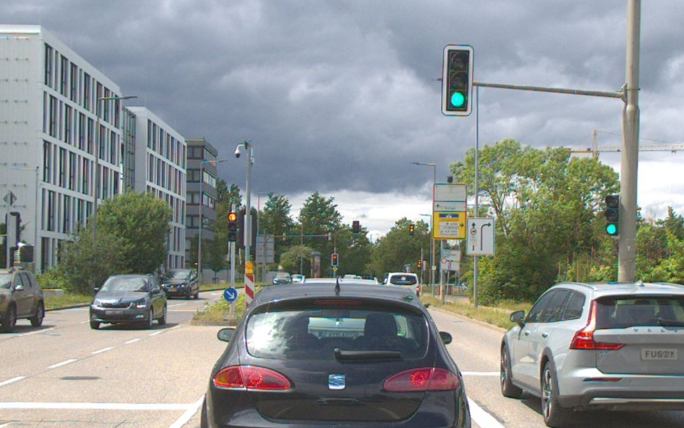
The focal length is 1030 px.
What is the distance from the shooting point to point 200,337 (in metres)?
25.3

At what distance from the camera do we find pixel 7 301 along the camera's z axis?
1063 inches

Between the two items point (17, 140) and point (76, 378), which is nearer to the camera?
point (76, 378)

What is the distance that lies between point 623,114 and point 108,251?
3801 cm

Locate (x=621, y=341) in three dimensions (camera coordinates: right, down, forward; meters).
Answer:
(2.69, 1.16, 9.80)

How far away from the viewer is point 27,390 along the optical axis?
13.5 m

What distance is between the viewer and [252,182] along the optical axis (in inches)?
1541

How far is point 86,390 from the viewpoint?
13.4 meters

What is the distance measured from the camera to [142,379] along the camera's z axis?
48.7 feet

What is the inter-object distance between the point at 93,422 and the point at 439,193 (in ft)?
190

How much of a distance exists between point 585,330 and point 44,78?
7375 cm

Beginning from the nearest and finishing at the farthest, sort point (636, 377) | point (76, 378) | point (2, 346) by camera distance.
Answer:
point (636, 377) → point (76, 378) → point (2, 346)

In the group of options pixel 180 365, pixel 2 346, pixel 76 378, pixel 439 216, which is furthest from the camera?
pixel 439 216

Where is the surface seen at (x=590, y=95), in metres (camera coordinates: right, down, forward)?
(5.34, -2.44, 22.24)

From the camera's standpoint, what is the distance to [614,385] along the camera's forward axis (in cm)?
976

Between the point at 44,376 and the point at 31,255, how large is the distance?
58.5 meters

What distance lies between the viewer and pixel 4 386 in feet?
45.8

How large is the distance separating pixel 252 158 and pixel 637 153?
63.8 feet

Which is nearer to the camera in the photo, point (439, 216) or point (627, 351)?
point (627, 351)

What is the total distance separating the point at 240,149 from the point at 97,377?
24.5 meters

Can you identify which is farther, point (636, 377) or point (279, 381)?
point (636, 377)

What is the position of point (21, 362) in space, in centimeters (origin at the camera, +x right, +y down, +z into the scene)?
(-554, 244, 1774)

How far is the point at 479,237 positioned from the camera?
4628cm
